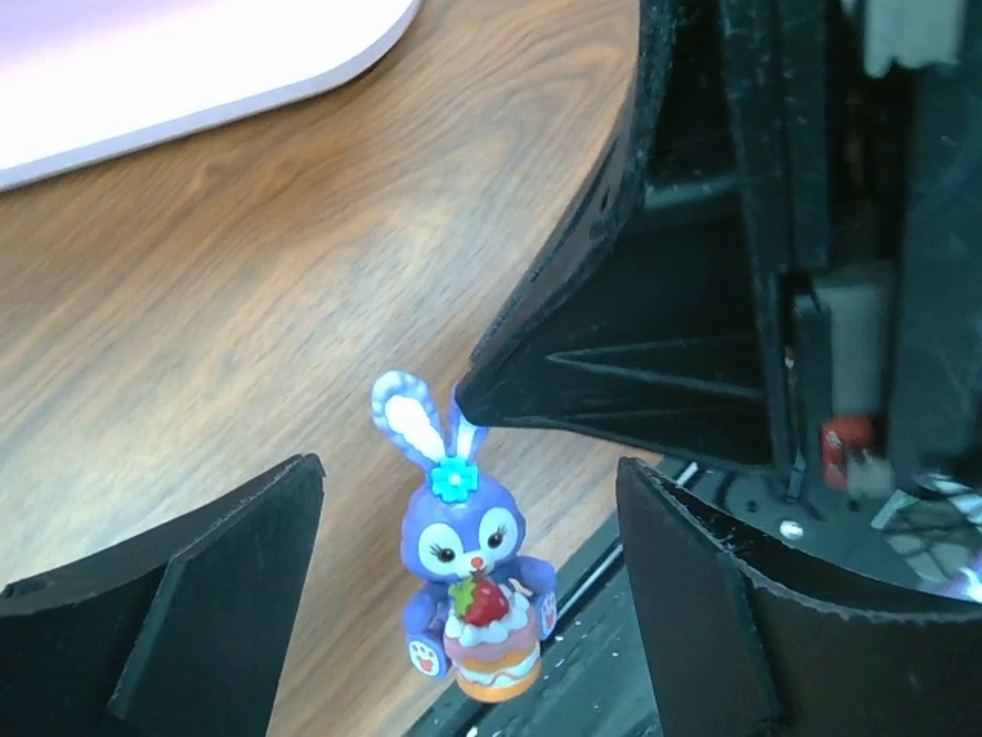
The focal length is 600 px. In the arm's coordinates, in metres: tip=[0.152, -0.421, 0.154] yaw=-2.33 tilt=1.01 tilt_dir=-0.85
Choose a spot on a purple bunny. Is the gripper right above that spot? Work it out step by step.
Purple bunny: pixel (461, 567)
Where the gripper would land: (461, 472)
Offset right in the image: about 0.001 m
Offset up in the image: about -0.027 m
Image right, in the arm's axes = (cos(yaw), sin(yaw)) = (cos(-2.33), sin(-2.33)) = (-0.688, -0.725)
Image up, in the arm's axes = (-sin(yaw), cos(yaw)) = (0.725, -0.688)
Move = offset right * image right + offset up * image up = 0.001 * (-0.688, -0.725) + (-0.027) * (0.725, -0.688) = (-0.020, 0.018) m
New position = tip + move = (0.152, -0.421) + (-0.020, 0.018) = (0.132, -0.403) m
Distance to move = sqrt((-0.020)^2 + 0.018^2) = 0.027 m
Lined up (within 0.02 m)? 0.027 >= 0.02, so no
